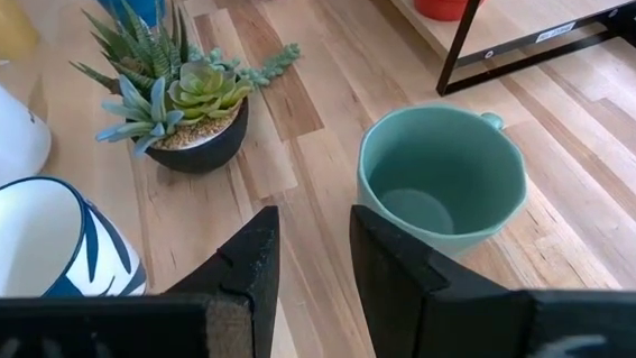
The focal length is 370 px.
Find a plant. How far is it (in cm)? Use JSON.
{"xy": [208, 92], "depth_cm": 27.9}
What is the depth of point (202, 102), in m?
0.275
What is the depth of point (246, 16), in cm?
45.1
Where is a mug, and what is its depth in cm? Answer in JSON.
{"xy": [440, 171], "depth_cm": 26.0}
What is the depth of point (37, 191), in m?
0.216
